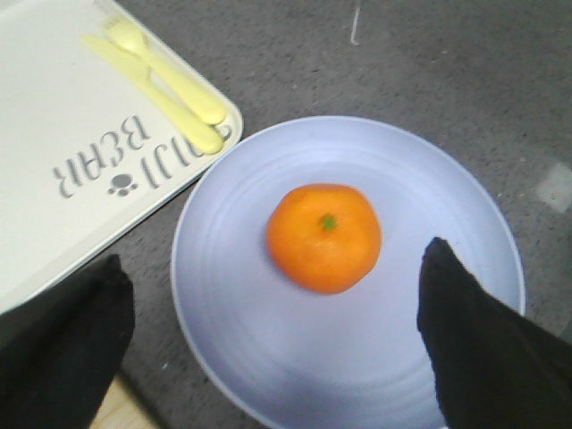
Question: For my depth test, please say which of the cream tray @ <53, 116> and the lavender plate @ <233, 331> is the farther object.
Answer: The cream tray.

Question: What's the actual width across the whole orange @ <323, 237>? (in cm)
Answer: Around 7.2 cm.

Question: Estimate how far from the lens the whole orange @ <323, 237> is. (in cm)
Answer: Around 25.5 cm.

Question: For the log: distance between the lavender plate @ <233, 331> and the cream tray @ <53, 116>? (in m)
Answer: Around 0.226 m.

